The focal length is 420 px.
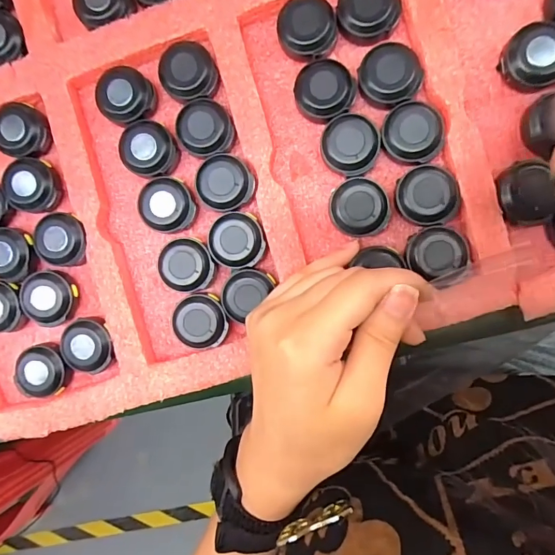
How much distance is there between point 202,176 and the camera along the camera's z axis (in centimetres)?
21.6

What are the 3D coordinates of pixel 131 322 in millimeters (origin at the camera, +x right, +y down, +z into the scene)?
(-79, 25, 226)

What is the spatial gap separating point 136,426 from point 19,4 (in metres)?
1.271

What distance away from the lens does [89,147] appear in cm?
22.9

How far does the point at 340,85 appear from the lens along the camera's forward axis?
0.206 meters

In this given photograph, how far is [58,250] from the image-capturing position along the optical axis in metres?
0.224

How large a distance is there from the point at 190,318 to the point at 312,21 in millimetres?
161

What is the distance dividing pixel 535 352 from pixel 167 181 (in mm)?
351

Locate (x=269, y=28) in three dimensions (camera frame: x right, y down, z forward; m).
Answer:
(-0.004, -0.131, 0.219)

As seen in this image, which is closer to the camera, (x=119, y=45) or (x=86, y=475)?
(x=119, y=45)

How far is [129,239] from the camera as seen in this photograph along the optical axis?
234 mm

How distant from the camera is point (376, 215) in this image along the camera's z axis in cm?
20.7

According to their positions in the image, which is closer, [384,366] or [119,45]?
[384,366]

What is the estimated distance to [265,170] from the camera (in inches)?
8.42

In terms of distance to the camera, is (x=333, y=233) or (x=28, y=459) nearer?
(x=333, y=233)

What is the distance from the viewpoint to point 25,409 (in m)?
0.236

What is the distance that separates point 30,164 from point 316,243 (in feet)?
0.536

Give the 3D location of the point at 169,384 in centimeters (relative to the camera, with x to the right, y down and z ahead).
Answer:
(-5.8, 5.7, 22.3)

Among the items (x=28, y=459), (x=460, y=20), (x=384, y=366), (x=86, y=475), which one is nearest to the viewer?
(x=384, y=366)

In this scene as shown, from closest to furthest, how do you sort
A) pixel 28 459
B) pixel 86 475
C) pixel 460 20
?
pixel 460 20 < pixel 28 459 < pixel 86 475

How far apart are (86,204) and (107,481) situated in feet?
4.156

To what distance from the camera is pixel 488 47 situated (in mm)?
207

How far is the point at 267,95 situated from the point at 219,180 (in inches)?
2.13
